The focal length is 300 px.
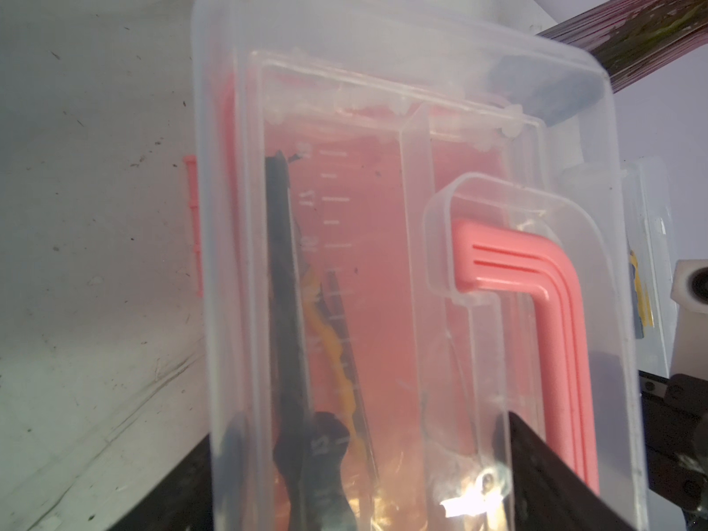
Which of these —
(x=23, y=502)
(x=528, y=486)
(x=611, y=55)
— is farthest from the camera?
(x=611, y=55)

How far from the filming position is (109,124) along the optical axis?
15.2cm

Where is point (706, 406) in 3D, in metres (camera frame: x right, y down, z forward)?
(0.225, 0.085, 0.174)

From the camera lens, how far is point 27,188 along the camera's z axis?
13.7cm

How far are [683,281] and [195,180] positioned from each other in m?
0.329

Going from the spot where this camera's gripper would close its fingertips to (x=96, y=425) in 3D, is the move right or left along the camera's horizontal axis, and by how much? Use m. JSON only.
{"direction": "left", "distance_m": 0.123}

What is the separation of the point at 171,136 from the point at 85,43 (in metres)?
0.048

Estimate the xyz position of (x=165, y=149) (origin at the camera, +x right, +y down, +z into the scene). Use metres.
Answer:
(-0.098, -0.057, 0.164)

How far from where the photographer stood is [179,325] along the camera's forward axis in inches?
6.40

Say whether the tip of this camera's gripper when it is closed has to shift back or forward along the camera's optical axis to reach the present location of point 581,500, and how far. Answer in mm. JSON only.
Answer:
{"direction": "back", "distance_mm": 35}

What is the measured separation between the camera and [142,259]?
0.156m

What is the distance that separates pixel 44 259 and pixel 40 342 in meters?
0.033

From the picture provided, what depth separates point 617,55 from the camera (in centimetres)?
26.4

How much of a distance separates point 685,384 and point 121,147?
364 mm

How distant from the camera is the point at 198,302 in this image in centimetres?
16.8

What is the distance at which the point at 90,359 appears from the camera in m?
0.144

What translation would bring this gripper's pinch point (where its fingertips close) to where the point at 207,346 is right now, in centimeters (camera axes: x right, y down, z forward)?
(-7.4, -1.5, 4.7)

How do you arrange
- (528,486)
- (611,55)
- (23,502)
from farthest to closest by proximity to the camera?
(611,55) > (23,502) > (528,486)

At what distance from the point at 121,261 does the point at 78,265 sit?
0.015m

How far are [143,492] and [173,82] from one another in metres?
0.194

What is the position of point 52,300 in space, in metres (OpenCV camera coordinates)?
(-0.130, 0.014, 0.139)

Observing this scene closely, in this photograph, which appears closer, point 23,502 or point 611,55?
point 23,502

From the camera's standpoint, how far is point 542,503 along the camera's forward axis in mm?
73

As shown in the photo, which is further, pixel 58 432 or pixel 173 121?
pixel 173 121

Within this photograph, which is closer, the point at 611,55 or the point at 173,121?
the point at 173,121

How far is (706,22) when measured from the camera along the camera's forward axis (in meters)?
0.221

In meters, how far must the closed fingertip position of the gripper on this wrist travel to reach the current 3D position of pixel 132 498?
0.134
